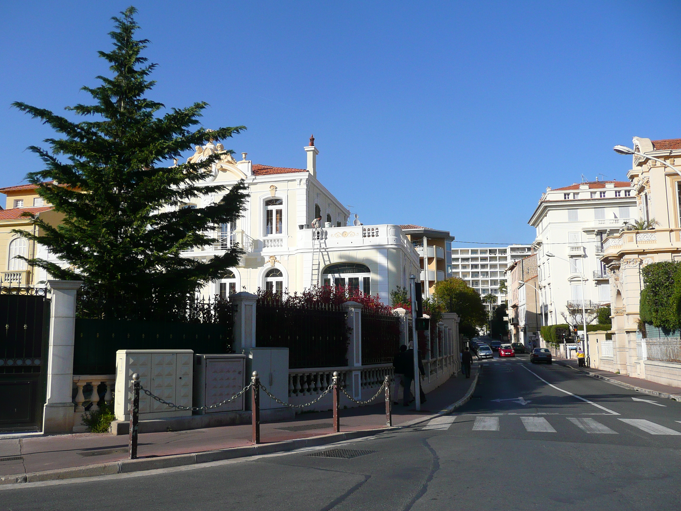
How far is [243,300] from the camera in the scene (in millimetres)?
13123

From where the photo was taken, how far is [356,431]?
1147cm

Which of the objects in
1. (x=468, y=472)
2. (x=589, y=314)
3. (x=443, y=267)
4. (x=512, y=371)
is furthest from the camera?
(x=443, y=267)

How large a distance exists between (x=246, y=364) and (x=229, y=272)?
425 centimetres

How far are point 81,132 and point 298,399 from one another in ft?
25.8

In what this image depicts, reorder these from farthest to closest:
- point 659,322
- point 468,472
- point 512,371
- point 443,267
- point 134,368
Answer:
point 443,267 > point 512,371 > point 659,322 > point 134,368 > point 468,472

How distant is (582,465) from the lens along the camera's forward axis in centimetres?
801

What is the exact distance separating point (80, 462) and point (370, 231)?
23.1 metres

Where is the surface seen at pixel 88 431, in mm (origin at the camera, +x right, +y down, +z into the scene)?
(-4540, 3162, 10762)

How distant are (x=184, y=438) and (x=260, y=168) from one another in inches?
1016

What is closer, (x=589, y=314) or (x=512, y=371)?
(x=512, y=371)

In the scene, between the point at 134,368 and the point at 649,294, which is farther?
the point at 649,294

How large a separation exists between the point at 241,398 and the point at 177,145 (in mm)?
5759

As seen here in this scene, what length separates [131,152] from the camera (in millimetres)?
13463

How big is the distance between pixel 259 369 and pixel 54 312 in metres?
4.30

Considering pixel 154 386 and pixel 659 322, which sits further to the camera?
pixel 659 322

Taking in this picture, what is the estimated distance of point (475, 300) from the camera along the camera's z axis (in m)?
63.6

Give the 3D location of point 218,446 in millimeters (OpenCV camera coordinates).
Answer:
(-1904, 2983, 9376)

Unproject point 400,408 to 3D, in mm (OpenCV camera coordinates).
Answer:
(1644, 4208, 16576)

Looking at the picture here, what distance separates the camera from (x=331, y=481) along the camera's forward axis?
722cm

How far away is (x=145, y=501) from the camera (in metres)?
6.31

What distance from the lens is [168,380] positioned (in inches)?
441

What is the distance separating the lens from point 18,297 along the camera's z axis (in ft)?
34.5
